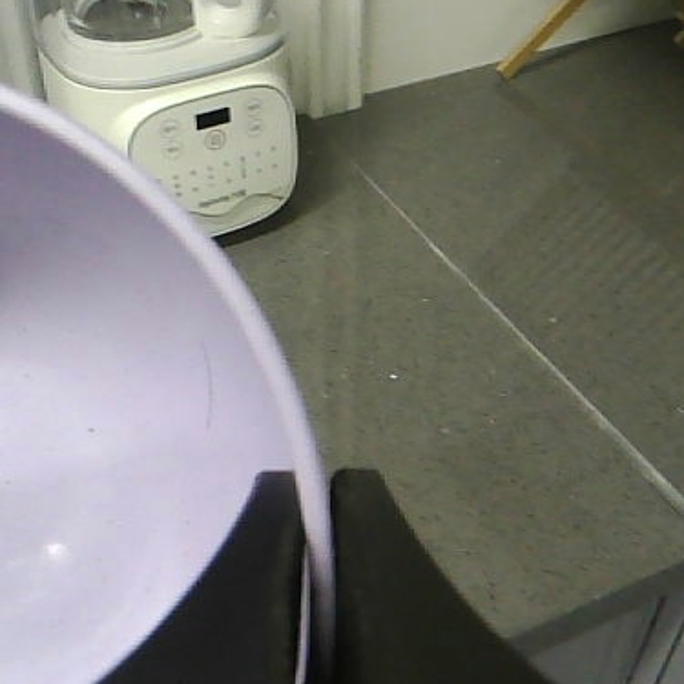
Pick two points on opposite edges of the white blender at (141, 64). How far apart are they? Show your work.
Real size: about 20.6 cm
Edges: (44, 79), (282, 43)
Size in the image = sqrt((282 - 44)^2 + (79 - 43)^2) = 241 px
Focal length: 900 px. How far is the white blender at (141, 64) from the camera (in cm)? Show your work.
Depth = focal length * real size / size in the image = 900 * 20.6 / 241 = 76.9 cm
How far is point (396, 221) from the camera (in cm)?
85.5
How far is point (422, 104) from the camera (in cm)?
104.1
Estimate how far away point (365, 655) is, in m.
0.08
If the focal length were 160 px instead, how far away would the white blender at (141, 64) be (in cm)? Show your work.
Depth = focal length * real size / size in the image = 160 * 20.6 / 241 = 13.7 cm
